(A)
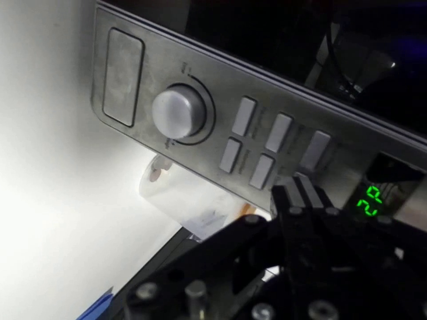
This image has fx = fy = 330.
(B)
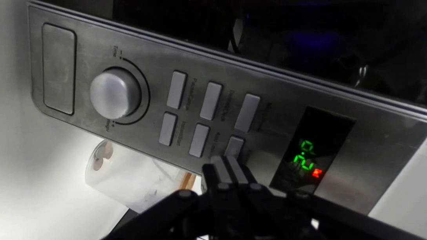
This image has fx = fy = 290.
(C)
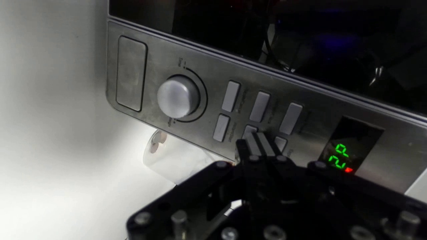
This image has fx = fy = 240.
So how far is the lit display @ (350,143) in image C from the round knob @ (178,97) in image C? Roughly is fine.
~12 cm.

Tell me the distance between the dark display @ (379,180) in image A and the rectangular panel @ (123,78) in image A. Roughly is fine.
~18 cm.

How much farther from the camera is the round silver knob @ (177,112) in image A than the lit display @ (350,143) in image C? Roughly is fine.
4 cm.

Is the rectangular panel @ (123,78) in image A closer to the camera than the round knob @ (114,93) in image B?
No.

